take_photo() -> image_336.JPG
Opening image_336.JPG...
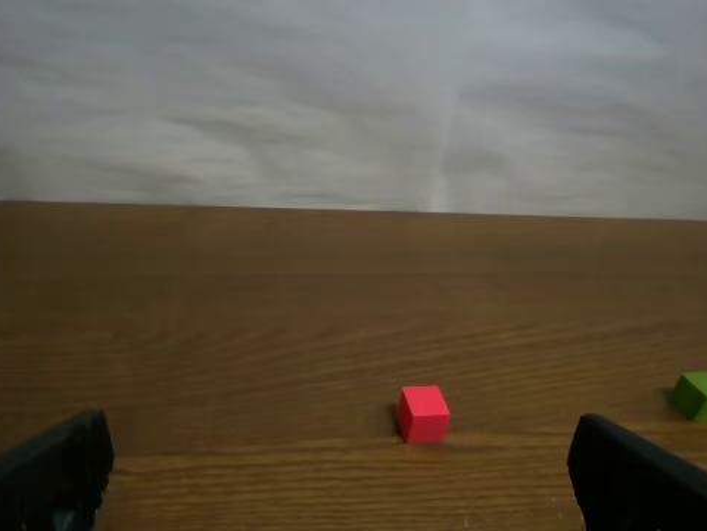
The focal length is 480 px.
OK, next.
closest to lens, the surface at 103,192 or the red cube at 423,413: The red cube at 423,413.
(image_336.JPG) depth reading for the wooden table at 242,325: 411 mm.
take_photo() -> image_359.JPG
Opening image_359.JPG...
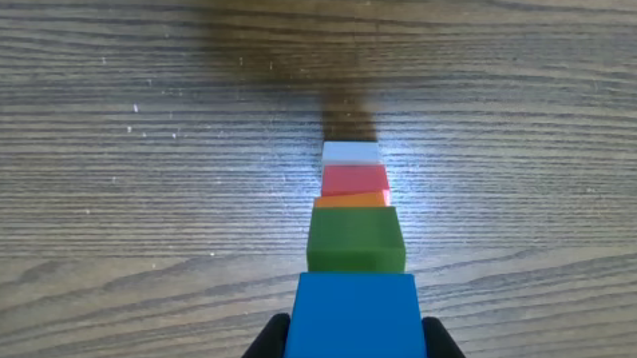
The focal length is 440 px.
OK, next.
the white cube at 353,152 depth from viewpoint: 194 mm.
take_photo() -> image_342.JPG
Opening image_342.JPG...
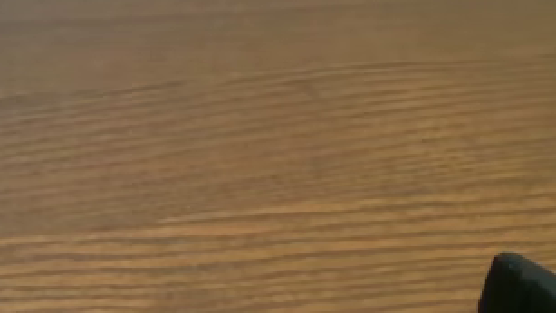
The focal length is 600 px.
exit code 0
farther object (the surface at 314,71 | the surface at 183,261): The surface at 314,71.
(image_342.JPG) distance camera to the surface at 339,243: 314 mm.
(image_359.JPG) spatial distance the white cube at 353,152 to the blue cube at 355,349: 125 mm.
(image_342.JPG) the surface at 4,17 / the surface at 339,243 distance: 319 mm.
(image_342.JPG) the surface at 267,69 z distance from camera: 419 mm.
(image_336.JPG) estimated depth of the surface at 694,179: 729 mm.
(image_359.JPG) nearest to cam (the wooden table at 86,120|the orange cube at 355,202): The orange cube.
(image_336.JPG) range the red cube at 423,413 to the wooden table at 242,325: 178 mm.
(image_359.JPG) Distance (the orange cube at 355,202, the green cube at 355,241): 28 mm.
